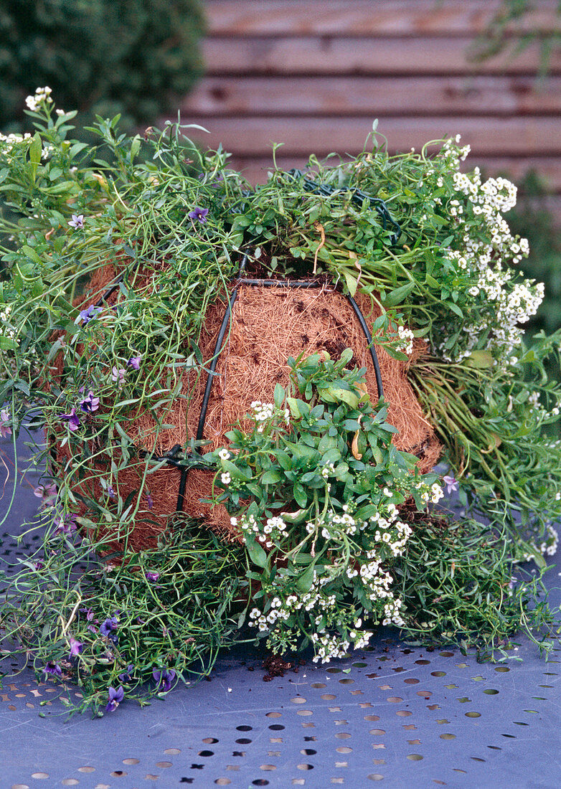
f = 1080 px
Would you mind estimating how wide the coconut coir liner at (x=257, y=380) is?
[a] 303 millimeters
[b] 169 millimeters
a

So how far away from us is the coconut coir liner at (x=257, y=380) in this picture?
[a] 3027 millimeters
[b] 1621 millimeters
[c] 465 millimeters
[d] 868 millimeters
d

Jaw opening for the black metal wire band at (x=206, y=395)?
5 millimeters.

